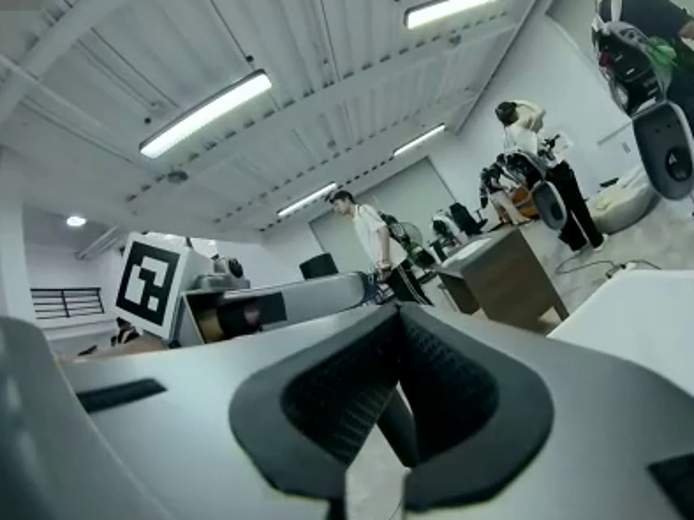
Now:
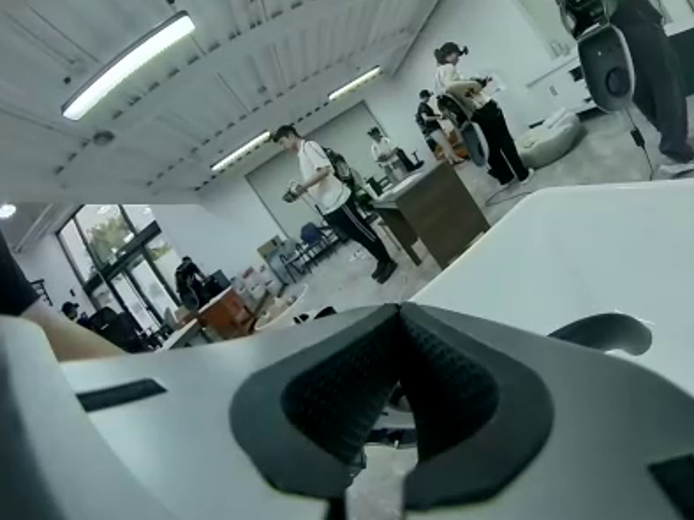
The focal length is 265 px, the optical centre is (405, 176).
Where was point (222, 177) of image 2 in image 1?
[287, 221]
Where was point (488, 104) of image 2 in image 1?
[561, 164]
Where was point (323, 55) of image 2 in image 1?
[390, 113]
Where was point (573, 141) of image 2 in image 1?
[649, 204]
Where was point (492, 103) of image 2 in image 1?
[564, 163]
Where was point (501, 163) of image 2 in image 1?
[572, 226]
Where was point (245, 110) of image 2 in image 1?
[315, 162]
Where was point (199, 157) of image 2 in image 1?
[268, 202]
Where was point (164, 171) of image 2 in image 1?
[233, 212]
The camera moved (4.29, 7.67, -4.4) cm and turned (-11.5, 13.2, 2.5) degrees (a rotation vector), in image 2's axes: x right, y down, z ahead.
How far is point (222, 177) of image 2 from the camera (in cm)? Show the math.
Match in image 1: (287, 221)
Lens distortion: too large to triangulate
Depth by eye ≈ 418.0 cm
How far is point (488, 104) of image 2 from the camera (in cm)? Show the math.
Match in image 1: (561, 164)
Lens distortion: too large to triangulate
Depth by eye ≈ 238.6 cm
